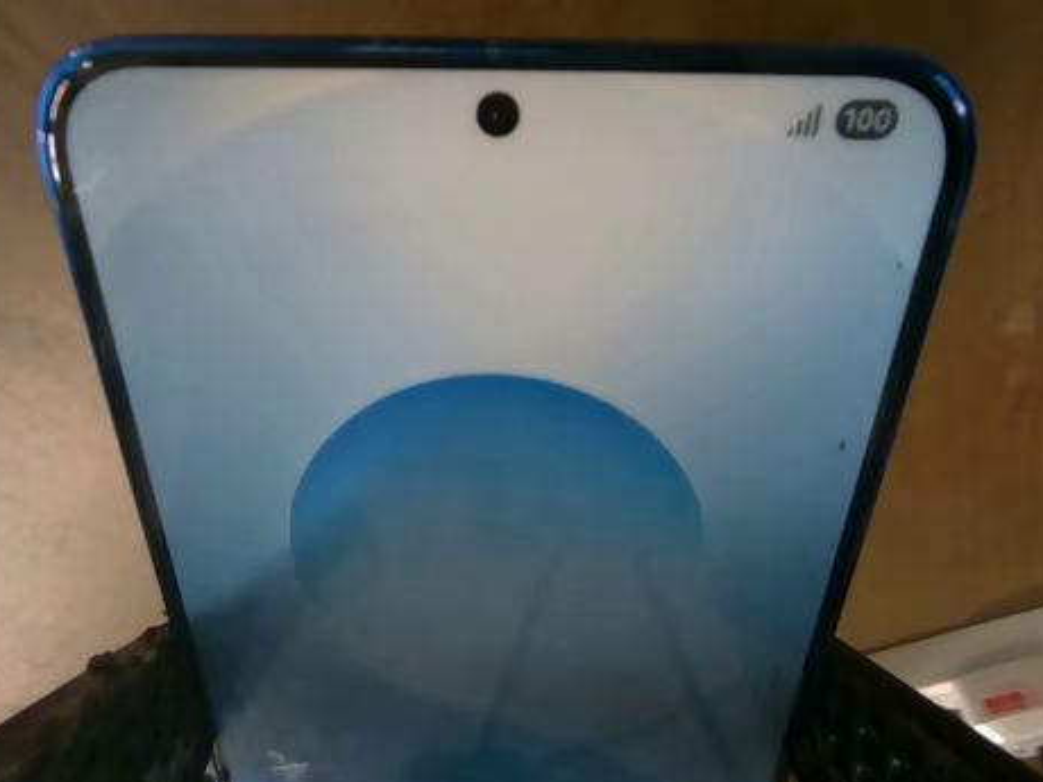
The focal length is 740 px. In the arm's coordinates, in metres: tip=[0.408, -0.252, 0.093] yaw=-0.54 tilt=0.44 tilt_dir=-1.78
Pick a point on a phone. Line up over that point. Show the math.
Phone: pixel (509, 282)
Spot straight below the gripper: (506, 669)
Gap right in the image ≈ 0.002 m
Gap up in the image ≈ 0.053 m
Image right, in the arm's axes = (cos(yaw), sin(yaw)) = (cos(-0.54), sin(-0.54)) = (0.858, -0.514)
Image up, in the arm's axes = (-sin(yaw), cos(yaw)) = (0.514, 0.858)
Move = gap right × image right + gap up × image up = 0.002 × (0.858, -0.514) + 0.053 × (0.514, 0.858) = (0.029, 0.044) m
Target = tip + move = (0.408, -0.252) + (0.029, 0.044) = (0.437, -0.208) m
Distance to move = √(0.029² + 0.044²) = 0.053 m
Lined up already (within 0.02 m)? 0.053 ≥ 0.02, so no
